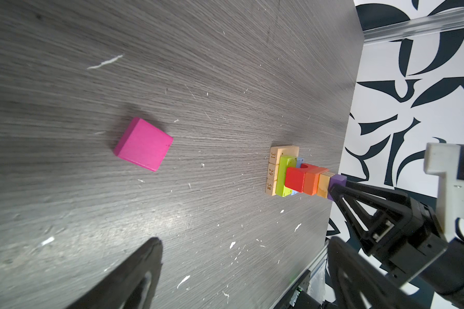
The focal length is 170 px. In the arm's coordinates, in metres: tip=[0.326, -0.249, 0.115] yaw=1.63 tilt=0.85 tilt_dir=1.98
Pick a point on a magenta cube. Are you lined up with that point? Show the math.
Magenta cube: at (143, 145)
Going straight down, the gripper lands at: (161, 191)
Gap right in the picture ~ -0.015 m
Gap up in the picture ~ 0.045 m
Picture right, in the arm's axes = (cos(yaw), sin(yaw)) = (cos(1.63), sin(1.63)) = (-0.059, 0.998)
Picture up, in the arm's axes = (-sin(yaw), cos(yaw)) = (-0.998, -0.059)
Move = gap right * picture right + gap up * picture up = -0.015 * (-0.059, 0.998) + 0.045 * (-0.998, -0.059) = (-0.044, -0.018) m
Goal = tip + move = (0.326, -0.249) + (-0.044, -0.018) = (0.282, -0.267) m
Distance to move = sqrt((-0.044)**2 + (-0.018)**2) = 0.048 m
Lined up (within 0.02 m)? 0.048 >= 0.02, so no
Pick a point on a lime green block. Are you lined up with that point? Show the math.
Lime green block: at (287, 161)
Going straight down, the gripper lands at: (161, 191)
Gap right in the picture ~ 0.181 m
Gap up in the picture ~ -0.005 m, ignoring height (the point only appears above the landing spot because of the viewpoint)
Picture right, in the arm's axes = (cos(yaw), sin(yaw)) = (cos(1.63), sin(1.63)) = (-0.059, 0.998)
Picture up, in the arm's axes = (-sin(yaw), cos(yaw)) = (-0.998, -0.059)
Move = gap right * picture right + gap up * picture up = 0.181 * (-0.059, 0.998) + (-0.005) * (-0.998, -0.059) = (-0.006, 0.181) m
Goal = tip + move = (0.326, -0.249) + (-0.006, 0.181) = (0.320, -0.068) m
Distance to move = sqrt((-0.006)**2 + 0.181**2) = 0.181 m
Lined up (within 0.02 m)? 0.181 >= 0.02, so no
